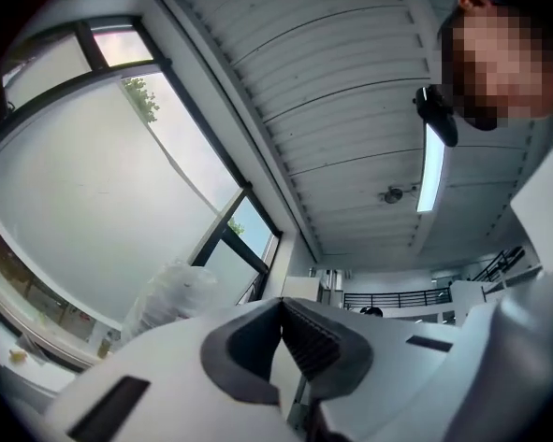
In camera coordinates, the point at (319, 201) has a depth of 194 centimetres.
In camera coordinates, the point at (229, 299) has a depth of 132 centimetres.
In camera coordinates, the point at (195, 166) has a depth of 113 centimetres.
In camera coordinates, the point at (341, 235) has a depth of 229 centimetres.
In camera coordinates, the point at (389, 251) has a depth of 221 centimetres.
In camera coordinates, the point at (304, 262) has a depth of 218 centimetres.
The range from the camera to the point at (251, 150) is 134 centimetres.
